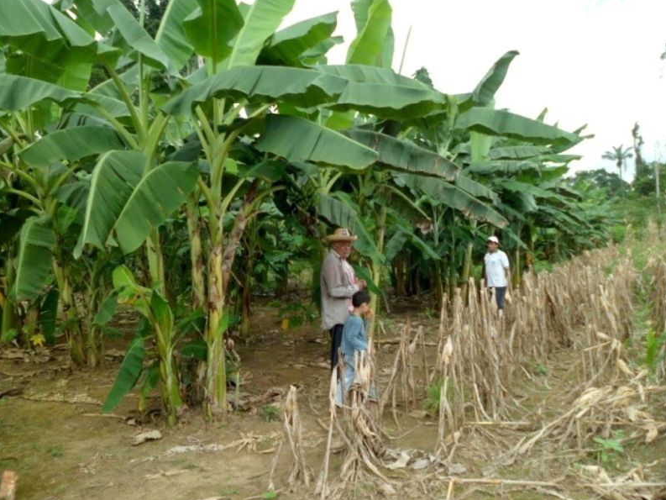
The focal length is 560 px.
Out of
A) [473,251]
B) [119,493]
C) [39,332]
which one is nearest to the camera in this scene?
[119,493]

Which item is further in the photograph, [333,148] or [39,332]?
[39,332]

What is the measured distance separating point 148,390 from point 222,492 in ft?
5.05

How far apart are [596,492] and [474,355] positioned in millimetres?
1502

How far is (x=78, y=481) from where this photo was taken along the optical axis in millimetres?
4031

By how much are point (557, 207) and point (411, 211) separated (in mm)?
5829

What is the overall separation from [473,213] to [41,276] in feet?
16.1

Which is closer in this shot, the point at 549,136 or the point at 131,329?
the point at 549,136

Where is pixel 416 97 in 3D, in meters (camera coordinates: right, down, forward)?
(0.66, -1.21, 4.42)

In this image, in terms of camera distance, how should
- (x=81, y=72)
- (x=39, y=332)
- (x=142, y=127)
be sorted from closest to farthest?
(x=142, y=127) → (x=81, y=72) → (x=39, y=332)

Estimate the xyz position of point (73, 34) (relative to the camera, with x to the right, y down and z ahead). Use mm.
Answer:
(-1910, -1583, 4097)

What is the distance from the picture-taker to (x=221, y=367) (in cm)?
495

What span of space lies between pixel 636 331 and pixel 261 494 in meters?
5.27

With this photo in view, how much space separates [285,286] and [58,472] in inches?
339

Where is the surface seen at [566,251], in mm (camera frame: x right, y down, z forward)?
(8334, 60, 19837)

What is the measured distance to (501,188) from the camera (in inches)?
395

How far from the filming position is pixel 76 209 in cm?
559

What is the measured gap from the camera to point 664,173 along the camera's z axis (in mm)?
31707

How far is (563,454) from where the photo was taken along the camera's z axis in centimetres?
378

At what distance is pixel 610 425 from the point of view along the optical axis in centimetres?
392

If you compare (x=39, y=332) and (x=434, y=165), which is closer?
(x=434, y=165)

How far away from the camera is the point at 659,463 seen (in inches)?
142

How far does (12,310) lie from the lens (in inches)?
317
